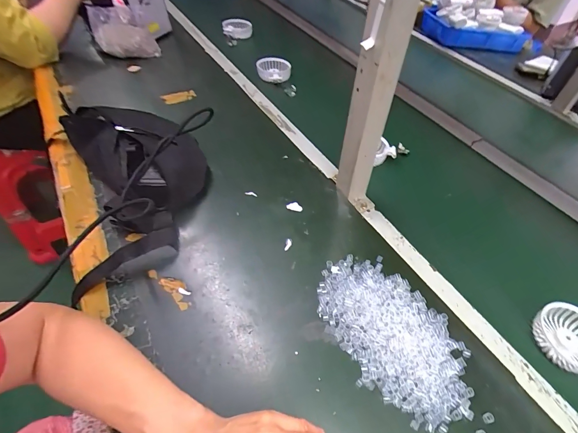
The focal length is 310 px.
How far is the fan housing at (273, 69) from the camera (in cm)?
85.0
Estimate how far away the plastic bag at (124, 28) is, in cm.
79.6
